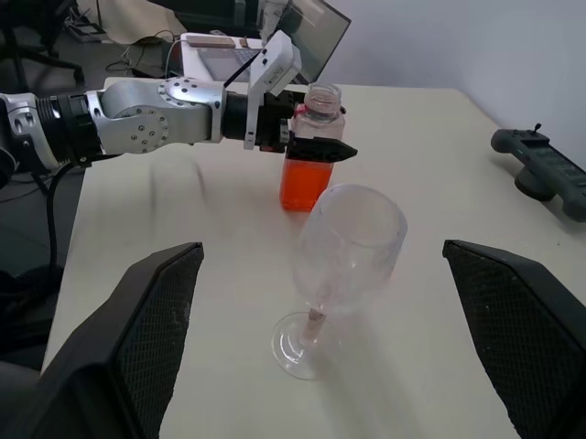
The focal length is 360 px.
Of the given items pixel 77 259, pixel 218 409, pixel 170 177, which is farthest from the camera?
pixel 170 177

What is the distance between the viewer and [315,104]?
1.198 feet

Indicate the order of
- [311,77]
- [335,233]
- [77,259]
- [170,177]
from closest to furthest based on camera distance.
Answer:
[335,233] → [77,259] → [170,177] → [311,77]

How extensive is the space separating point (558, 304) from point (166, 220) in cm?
40.6

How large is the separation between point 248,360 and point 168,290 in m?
0.27

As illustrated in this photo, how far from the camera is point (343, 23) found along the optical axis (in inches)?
36.50

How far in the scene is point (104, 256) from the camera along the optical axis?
37.6cm

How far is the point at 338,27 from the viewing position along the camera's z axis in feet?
3.08

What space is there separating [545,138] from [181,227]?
60.8 centimetres

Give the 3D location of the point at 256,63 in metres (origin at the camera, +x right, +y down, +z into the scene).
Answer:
(-0.030, -0.147, 0.337)

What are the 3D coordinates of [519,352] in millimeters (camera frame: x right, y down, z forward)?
(46, 27, 72)

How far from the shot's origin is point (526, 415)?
69mm

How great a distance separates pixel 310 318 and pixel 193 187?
0.26 meters

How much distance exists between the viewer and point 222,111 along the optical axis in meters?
0.35

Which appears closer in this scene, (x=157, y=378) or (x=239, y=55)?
(x=157, y=378)

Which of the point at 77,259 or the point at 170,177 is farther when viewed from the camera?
the point at 170,177

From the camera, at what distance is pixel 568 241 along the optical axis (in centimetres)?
51.7

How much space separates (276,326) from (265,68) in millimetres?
241

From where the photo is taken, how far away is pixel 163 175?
47.8 cm

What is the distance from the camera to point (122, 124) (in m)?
0.33

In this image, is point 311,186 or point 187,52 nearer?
point 311,186

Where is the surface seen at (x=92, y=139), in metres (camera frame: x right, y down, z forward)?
(-0.183, -0.075, 0.334)

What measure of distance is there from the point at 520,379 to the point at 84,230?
0.42 m
